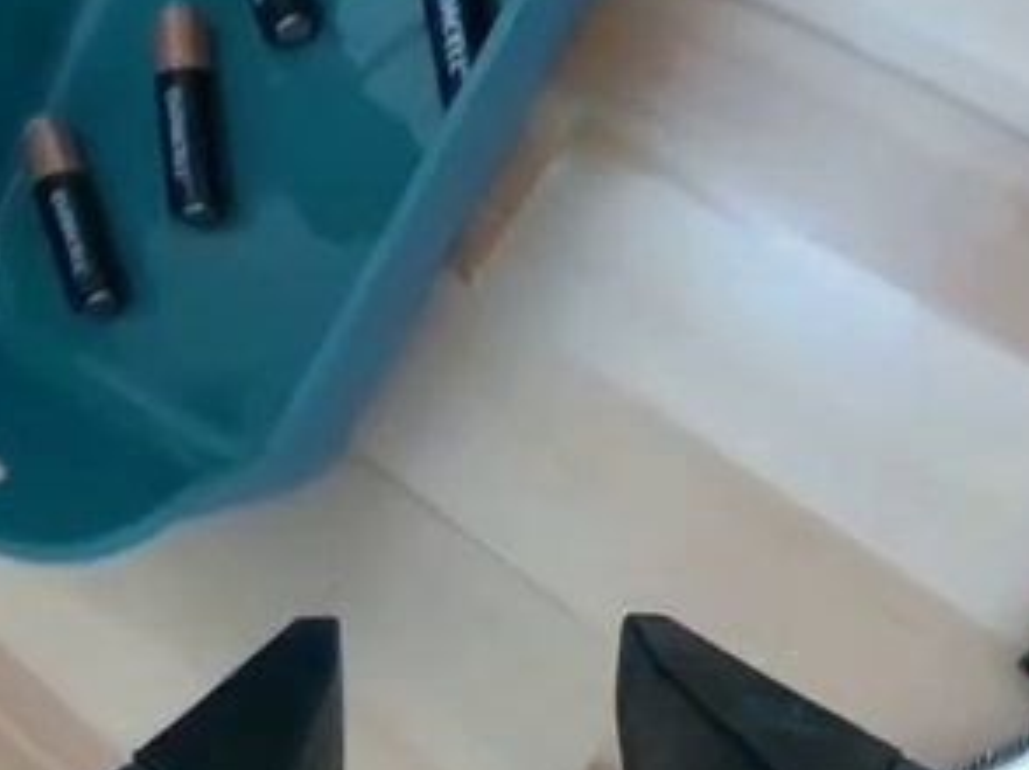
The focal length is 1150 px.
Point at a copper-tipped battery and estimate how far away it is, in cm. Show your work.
Position in the image: (64, 194)
Opposite edges: (40, 117), (104, 317)
Apparent size = sqrt((104 - 40)**2 + (317 - 117)**2) = 210 px
Physical size ~ 5.2 cm
Distance = focal length * physical size / apparent size = 1150 * 5.2 / 210 = 28.5 cm
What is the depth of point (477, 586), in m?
0.244
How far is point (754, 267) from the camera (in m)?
0.226
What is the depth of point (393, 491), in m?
0.253
